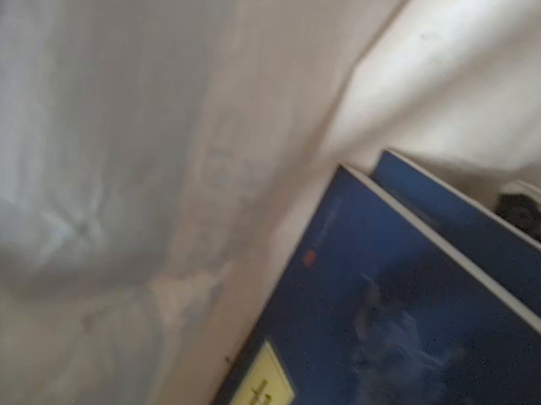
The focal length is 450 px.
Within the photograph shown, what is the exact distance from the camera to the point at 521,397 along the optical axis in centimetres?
10.0

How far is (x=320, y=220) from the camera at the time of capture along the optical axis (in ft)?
0.598

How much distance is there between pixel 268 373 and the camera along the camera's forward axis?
0.598ft

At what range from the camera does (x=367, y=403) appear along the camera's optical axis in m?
0.135

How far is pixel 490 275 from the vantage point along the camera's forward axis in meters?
0.117

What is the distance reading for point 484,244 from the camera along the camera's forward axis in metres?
0.123

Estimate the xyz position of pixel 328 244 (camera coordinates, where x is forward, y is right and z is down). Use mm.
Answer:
(173, 22, 16)

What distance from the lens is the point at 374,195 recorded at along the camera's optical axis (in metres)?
0.158

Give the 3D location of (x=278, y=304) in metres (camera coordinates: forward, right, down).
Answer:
(0.190, 0.003, 0.041)

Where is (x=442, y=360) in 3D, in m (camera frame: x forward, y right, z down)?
(0.119, 0.046, 0.040)

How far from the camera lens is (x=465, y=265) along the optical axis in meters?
0.122

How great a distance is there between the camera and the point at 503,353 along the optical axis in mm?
106

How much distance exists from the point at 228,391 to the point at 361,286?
0.092m
